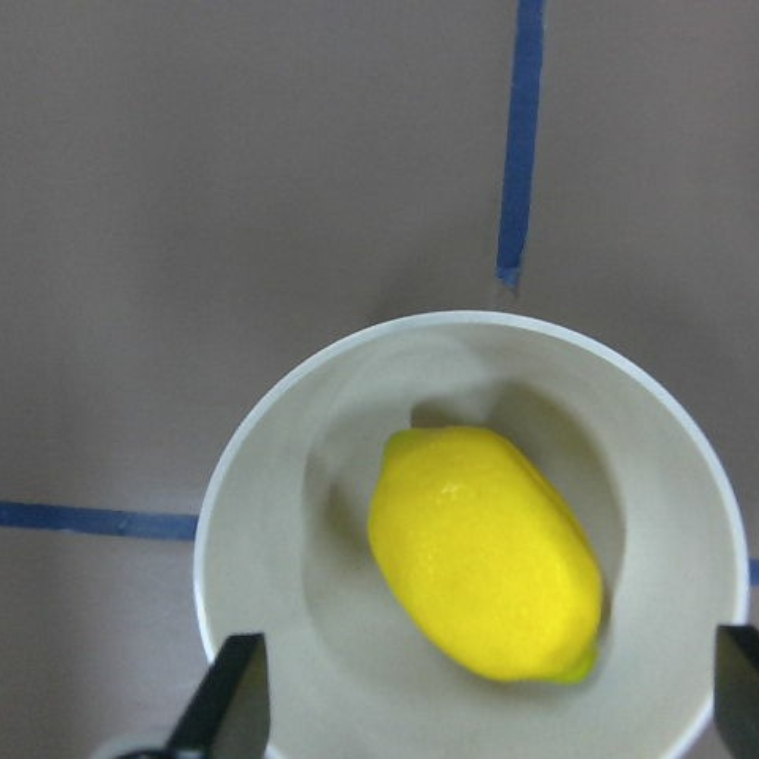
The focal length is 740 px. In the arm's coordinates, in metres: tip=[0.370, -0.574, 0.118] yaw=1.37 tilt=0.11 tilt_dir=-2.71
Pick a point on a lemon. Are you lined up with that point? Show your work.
Lemon: pixel (484, 552)
Spot straight below the gripper: (485, 577)
Offset right in the picture ~ 0.000 m
Offset up in the picture ~ 0.007 m
Picture right, in the arm's axes = (cos(yaw), sin(yaw)) = (cos(1.37), sin(1.37)) = (0.199, 0.980)
Picture up, in the arm's axes = (-sin(yaw), cos(yaw)) = (-0.980, 0.199)
Move = offset right * picture right + offset up * picture up = 0.000 * (0.199, 0.980) + 0.007 * (-0.980, 0.199) = (-0.007, 0.001) m
Target = tip + move = (0.370, -0.574) + (-0.007, 0.001) = (0.363, -0.573) m
Distance to move = sqrt((-0.007)**2 + 0.001**2) = 0.007 m
Lined up (within 0.02 m)? 0.007 < 0.02, so yes
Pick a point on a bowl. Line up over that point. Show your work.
Bowl: pixel (468, 326)
Spot straight below the gripper: (485, 577)
Offset right in the picture ~ -0.002 m
Offset up in the picture ~ 0.071 m
Picture right, in the arm's axes = (cos(yaw), sin(yaw)) = (cos(1.37), sin(1.37)) = (0.199, 0.980)
Picture up, in the arm's axes = (-sin(yaw), cos(yaw)) = (-0.980, 0.199)
Move = offset right * picture right + offset up * picture up = -0.002 * (0.199, 0.980) + 0.071 * (-0.980, 0.199) = (-0.070, 0.012) m
Target = tip + move = (0.370, -0.574) + (-0.070, 0.012) = (0.300, -0.562) m
Distance to move = sqrt((-0.070)**2 + 0.012**2) = 0.071 m
Lined up before moving (within 0.02 m)? 0.071 >= 0.02, so no
